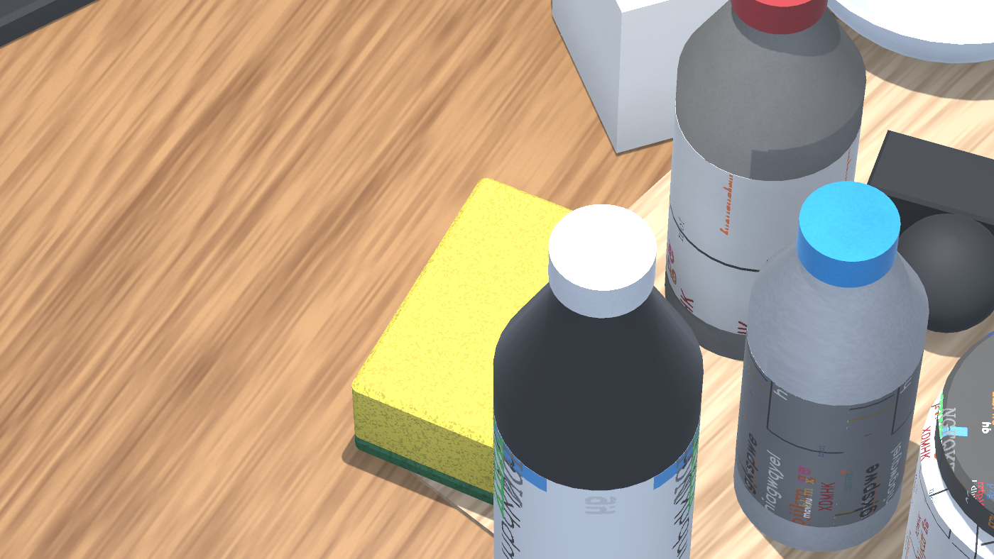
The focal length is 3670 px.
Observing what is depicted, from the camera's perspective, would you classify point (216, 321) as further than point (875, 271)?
Yes

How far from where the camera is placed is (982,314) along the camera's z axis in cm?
121.7

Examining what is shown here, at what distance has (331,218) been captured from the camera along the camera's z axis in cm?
126.8

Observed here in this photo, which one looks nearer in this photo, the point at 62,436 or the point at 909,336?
the point at 909,336

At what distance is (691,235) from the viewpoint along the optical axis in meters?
1.191

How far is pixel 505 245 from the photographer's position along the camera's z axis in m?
1.212

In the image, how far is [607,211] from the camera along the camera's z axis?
1.027 meters

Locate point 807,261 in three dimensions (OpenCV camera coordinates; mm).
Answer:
(92, -5, 1089)

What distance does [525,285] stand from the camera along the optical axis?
1.202 m

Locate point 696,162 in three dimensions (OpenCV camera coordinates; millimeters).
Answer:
(63, -37, 1160)

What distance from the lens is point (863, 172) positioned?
50.26 inches

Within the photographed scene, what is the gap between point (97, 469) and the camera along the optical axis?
3.959ft

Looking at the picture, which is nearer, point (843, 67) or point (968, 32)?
point (843, 67)

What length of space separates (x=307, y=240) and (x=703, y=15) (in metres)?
0.157

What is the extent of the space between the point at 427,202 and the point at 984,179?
0.628ft

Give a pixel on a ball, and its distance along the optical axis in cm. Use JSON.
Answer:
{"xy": [952, 269], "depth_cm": 120.6}

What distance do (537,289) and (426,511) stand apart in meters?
0.081

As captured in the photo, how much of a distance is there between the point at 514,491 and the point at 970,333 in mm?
220
